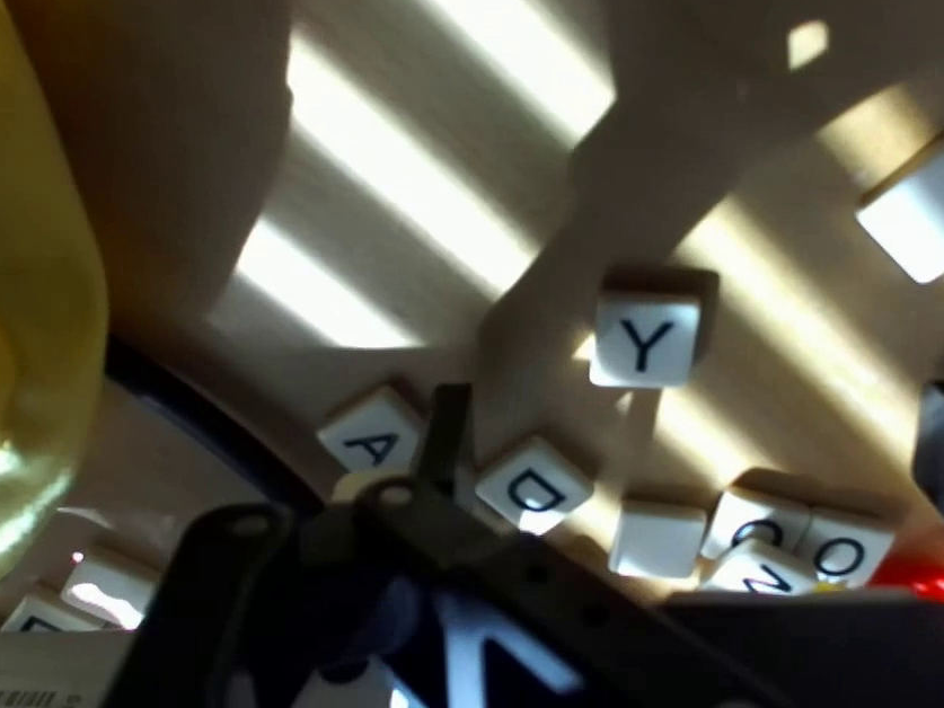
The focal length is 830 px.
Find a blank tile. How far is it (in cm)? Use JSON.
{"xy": [656, 539], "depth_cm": 17.8}
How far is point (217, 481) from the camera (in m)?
0.179
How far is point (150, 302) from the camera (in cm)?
15.8
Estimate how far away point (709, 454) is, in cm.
17.1
